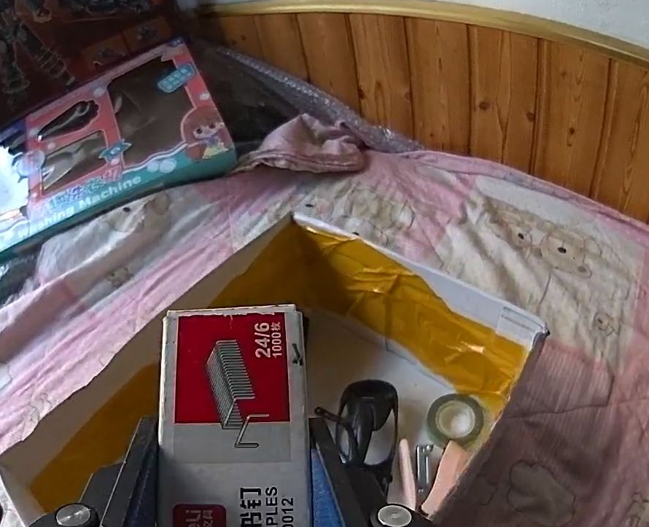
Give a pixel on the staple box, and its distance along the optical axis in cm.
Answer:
(235, 444), 10.0 cm

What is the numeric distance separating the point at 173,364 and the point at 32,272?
560mm

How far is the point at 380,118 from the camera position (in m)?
0.681

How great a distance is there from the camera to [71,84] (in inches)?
26.75

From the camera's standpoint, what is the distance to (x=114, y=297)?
0.505 m

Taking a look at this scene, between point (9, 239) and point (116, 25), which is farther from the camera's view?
point (116, 25)

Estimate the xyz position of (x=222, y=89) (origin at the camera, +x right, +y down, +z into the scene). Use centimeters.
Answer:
(-16.7, -31.2, 74.1)

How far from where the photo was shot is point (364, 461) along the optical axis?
0.312 m

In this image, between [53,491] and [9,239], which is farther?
[9,239]

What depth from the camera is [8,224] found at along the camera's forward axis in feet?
1.832

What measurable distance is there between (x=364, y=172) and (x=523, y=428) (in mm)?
418

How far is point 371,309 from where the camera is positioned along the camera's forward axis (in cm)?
38.4

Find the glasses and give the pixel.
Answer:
(366, 422)

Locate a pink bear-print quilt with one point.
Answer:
[635,356]

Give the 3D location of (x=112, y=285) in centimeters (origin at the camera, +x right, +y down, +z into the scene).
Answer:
(-26.2, 2.4, 51.7)

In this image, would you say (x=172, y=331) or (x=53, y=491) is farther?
(x=53, y=491)

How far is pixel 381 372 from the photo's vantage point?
15.37 inches

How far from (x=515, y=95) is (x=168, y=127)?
0.487 meters

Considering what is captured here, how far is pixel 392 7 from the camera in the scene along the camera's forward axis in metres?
0.542

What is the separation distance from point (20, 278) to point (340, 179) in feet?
1.565
